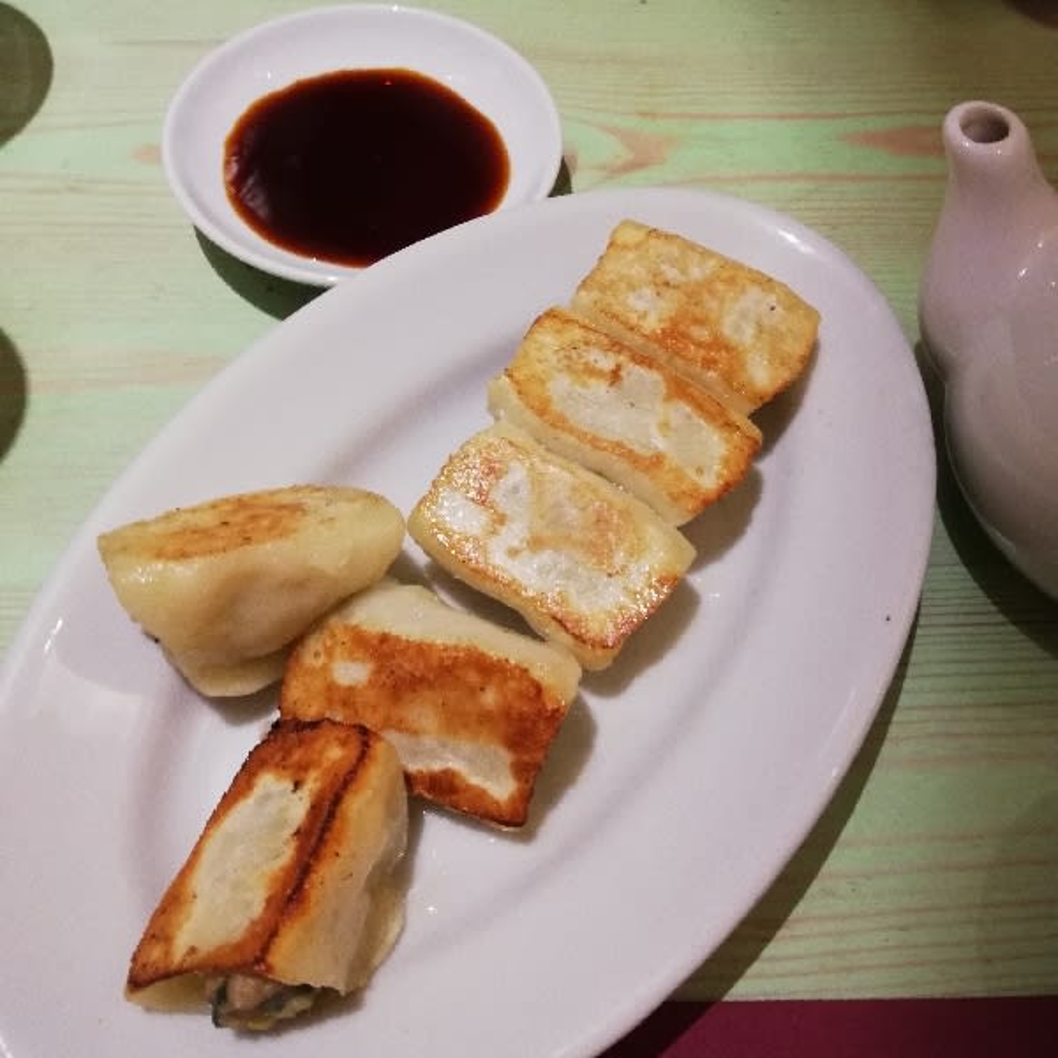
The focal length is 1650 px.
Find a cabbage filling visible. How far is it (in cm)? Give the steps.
Location: (256, 1000)
Endpoints: (207, 1000), (314, 1000)
Apparent size = 314 - 207 = 107 px
Real size ≈ 2.1 cm
Distance from the camera = focal length · real size / apparent size = 1650 · 2.1 / 107 = 32.4 cm
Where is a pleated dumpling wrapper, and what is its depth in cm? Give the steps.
Location: (284, 882)
Endpoints: (193, 1005), (383, 741)
Apparent size = √((383 - 193)² + (1005 - 741)²) = 325 px
Real size ≈ 6.5 cm
Distance from the camera = focal length · real size / apparent size = 1650 · 6.5 / 325 = 33.0 cm
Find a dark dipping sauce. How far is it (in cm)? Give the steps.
Location: (362, 164)
Endpoints: (224, 175), (506, 154)
Apparent size = √((506 - 224)² + (175 - 154)²) = 283 px
Real size ≈ 8.2 cm
Distance from the camera = focal length · real size / apparent size = 1650 · 8.2 / 283 = 47.8 cm
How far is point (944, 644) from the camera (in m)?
0.396
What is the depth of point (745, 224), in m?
0.423
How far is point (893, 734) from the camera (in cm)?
38.2
